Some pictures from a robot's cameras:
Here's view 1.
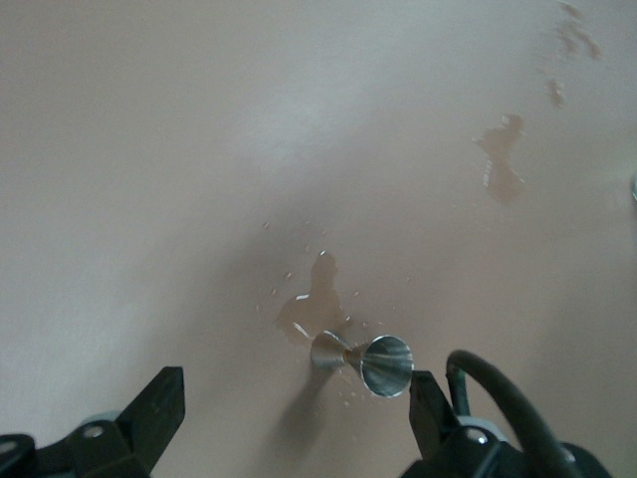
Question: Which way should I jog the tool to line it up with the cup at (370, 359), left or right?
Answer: right

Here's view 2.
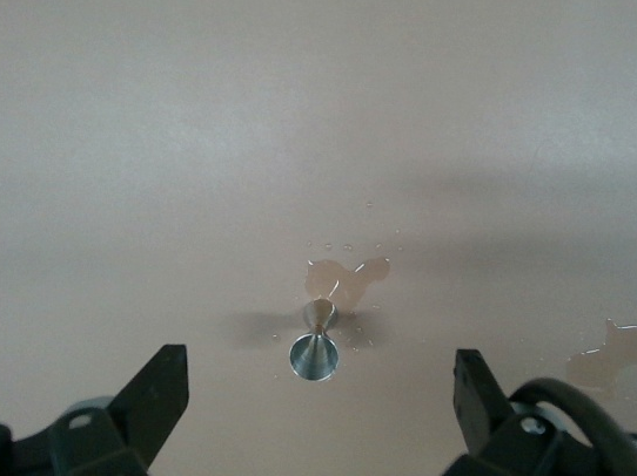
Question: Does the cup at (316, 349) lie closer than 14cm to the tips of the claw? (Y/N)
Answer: N

